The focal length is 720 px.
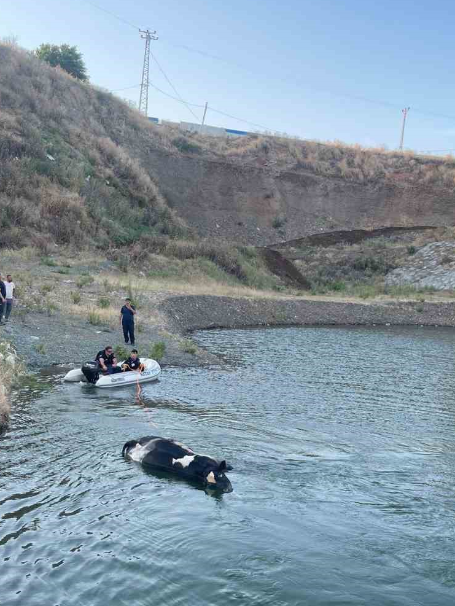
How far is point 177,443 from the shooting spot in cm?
1243

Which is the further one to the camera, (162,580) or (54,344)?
(54,344)

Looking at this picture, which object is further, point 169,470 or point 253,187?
point 253,187

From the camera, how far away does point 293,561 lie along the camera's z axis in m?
8.66

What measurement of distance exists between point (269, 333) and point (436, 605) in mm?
26848

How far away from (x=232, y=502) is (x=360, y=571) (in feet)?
9.37

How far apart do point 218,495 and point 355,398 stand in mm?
9217

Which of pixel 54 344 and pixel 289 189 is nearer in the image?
pixel 54 344

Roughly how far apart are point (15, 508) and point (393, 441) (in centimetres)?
809

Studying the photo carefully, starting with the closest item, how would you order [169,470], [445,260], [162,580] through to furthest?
[162,580] < [169,470] < [445,260]

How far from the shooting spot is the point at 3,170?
45236 millimetres

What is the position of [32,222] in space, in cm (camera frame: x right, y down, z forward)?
(-1104, -450, 4202)

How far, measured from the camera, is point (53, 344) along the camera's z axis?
76.4 ft

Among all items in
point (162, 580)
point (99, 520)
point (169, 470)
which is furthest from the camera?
point (169, 470)

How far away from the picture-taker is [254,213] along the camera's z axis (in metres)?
62.8

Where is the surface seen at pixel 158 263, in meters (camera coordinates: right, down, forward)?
(-4.06, -2.31, 43.29)

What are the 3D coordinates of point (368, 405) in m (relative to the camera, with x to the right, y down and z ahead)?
(3.72, 2.70, 18.68)

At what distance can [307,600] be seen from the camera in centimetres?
767

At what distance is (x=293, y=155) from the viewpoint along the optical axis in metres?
72.1

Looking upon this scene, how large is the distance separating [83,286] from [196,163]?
34.4 metres

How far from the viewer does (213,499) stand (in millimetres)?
10962

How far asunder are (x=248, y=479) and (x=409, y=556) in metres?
3.65

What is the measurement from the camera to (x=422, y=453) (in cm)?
1399
